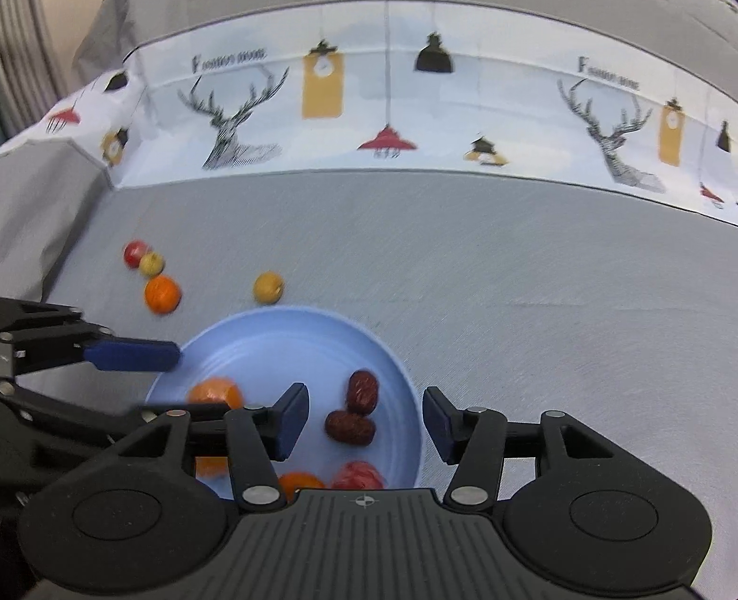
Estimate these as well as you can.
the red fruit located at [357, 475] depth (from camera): 18.6 cm
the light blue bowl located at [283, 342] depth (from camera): 26.5 cm
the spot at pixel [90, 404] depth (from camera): 23.9 cm
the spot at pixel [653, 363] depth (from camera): 23.7 cm
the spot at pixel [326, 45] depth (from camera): 43.1 cm
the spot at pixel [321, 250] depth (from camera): 33.9 cm
